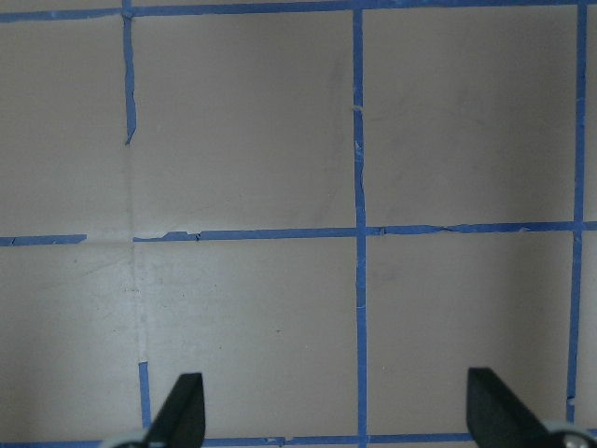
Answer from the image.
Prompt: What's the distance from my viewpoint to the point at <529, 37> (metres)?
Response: ~0.456 m.

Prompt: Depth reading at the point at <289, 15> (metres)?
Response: ~0.455 m.

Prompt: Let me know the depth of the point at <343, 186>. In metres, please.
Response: ~0.471 m.

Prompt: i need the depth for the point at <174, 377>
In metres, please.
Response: ~0.491 m.

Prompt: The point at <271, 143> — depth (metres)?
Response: ~0.467 m.

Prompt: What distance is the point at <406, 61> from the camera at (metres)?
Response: ~0.459 m.

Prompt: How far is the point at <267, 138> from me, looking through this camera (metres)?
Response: ~0.467 m.

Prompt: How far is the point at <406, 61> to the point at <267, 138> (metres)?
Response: ~0.168 m.

